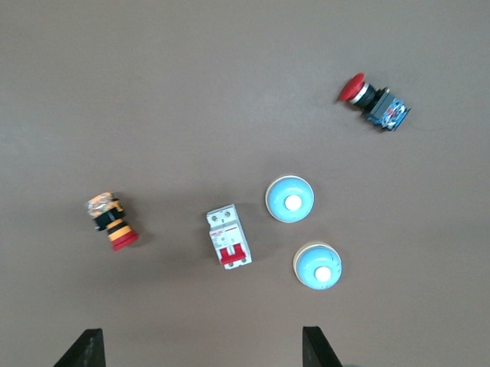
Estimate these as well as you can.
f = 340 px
Q1. Along the line the hand is pointing, how far ahead of the fingertips does the glossy round blue bell at pixel <289, 196> lie? Report lengths in inches.
A1. 10.4 inches

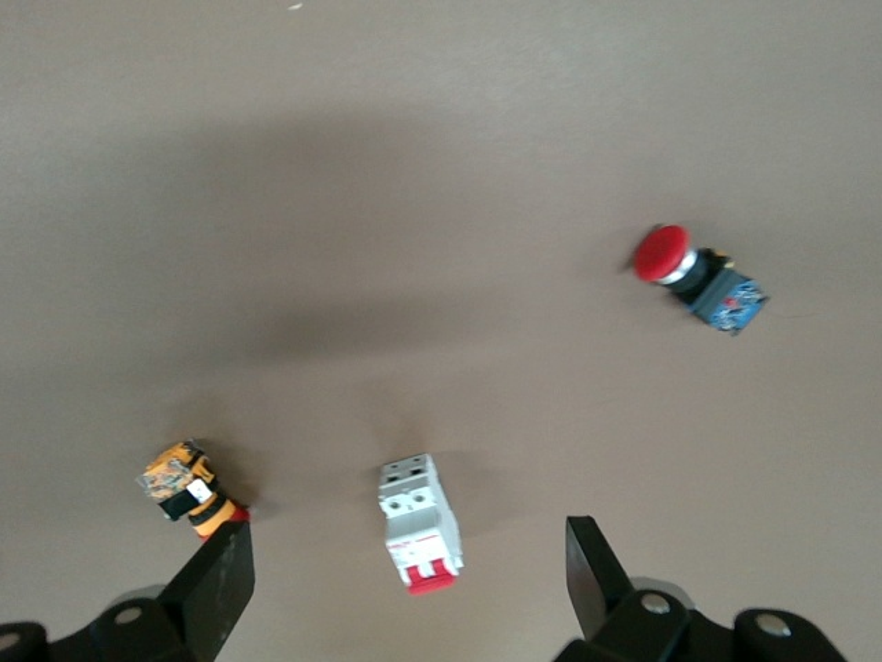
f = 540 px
Q2. Along the line the hand is pointing, how far ahead of the fingertips does the white breaker lie? Report lengths in inches.
A2. 6.6 inches

